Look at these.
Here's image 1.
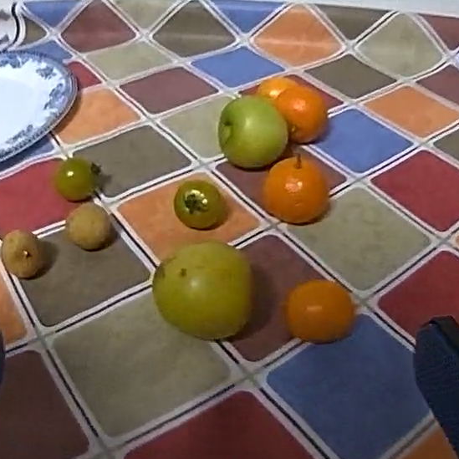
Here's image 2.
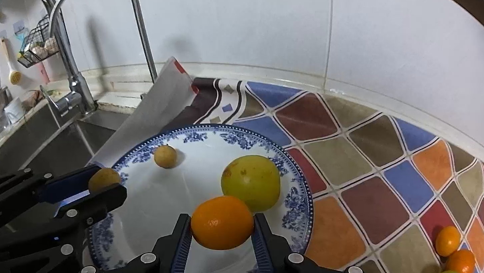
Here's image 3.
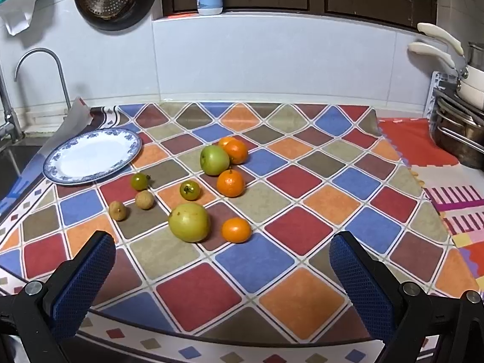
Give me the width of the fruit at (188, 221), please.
Somewhere near 5.1 cm.

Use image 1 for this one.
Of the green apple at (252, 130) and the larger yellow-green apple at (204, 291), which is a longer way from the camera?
It would be the green apple.

